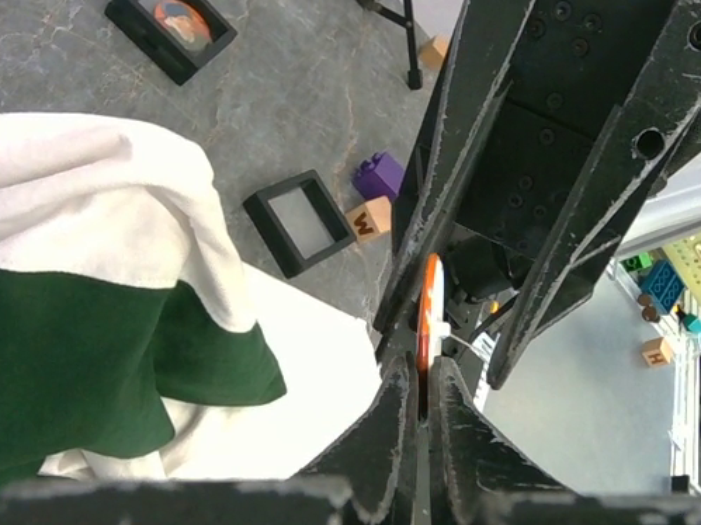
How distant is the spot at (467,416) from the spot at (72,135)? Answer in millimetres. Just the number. 186
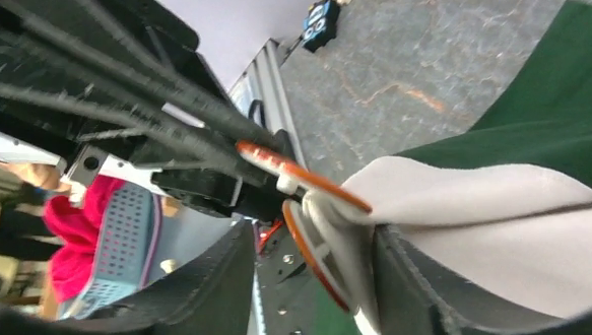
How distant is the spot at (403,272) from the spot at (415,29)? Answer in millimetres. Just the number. 399
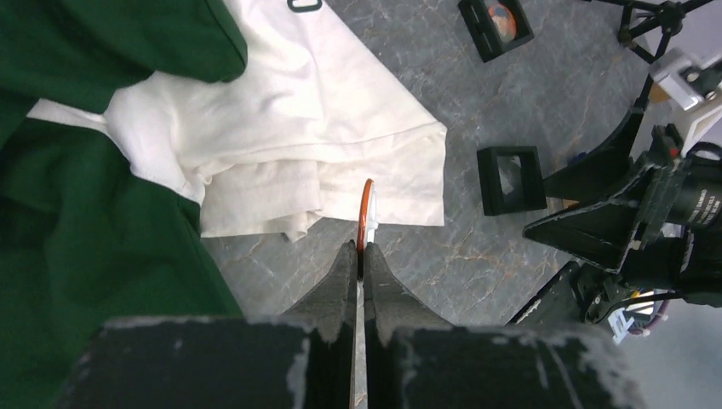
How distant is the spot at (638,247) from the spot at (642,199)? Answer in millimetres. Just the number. 61
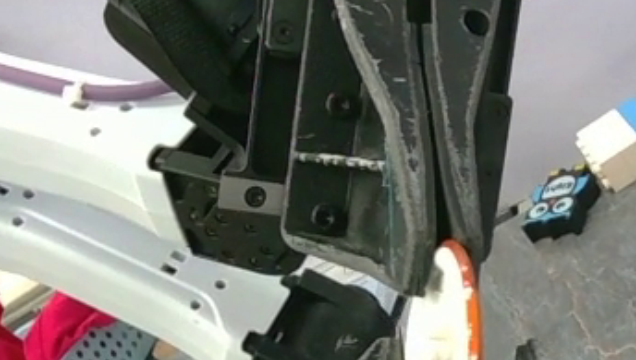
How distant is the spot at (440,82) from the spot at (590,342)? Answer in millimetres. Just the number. 375
